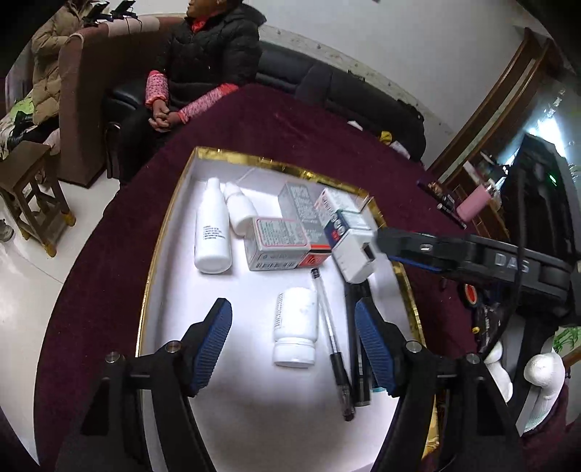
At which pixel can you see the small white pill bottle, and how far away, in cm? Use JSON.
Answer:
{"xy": [295, 327], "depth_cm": 15.3}

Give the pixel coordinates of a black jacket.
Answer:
(214, 58)

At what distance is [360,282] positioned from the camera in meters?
0.216

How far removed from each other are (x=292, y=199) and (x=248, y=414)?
20.1 centimetres

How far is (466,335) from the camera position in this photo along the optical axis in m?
0.271

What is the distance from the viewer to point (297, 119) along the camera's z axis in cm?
43.8

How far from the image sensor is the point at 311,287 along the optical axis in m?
0.207

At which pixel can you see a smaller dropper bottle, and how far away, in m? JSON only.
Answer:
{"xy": [240, 211], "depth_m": 0.194}

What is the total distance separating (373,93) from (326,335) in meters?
1.565

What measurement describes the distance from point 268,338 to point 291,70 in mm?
1405

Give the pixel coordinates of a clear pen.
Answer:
(331, 341)

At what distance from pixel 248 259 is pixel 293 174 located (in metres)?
0.114

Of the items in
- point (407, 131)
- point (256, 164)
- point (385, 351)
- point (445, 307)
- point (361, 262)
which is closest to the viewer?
point (385, 351)

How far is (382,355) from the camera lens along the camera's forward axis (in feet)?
0.252

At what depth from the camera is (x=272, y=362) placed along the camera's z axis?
15.3cm

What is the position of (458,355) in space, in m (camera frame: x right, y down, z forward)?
(0.255, 0.169, 0.237)

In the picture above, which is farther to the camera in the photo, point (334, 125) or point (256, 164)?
point (334, 125)

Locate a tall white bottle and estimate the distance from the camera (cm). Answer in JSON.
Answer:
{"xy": [212, 234], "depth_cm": 16.8}

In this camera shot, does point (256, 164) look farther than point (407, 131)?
No

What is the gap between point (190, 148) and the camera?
252 millimetres

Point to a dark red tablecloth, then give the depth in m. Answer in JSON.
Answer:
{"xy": [109, 254], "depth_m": 0.141}

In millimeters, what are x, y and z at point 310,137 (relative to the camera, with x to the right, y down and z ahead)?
(39, -215, 405)

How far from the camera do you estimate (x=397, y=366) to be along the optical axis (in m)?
0.067
